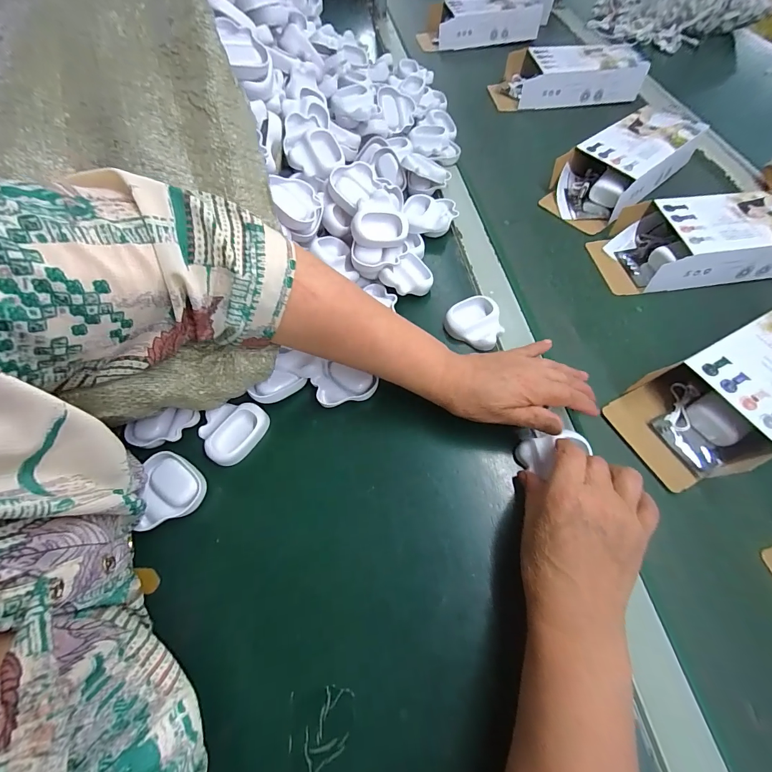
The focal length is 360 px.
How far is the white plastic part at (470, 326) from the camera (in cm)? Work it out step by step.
Opposite edges: (444, 328), (502, 328)
Real size ~ 6.6 cm
Apparent size = 502 - 444 = 58 px
Distance = focal length * real size / apparent size = 360 * 6.6 / 58 = 41.0 cm
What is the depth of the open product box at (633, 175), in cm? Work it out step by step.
Opposite edges: (555, 216), (685, 116)
Real size ~ 23.4 cm
Apparent size = sqrt((685 - 555)**2 + (216 - 116)**2) = 164 px
Distance = focal length * real size / apparent size = 360 * 23.4 / 164 = 51.4 cm
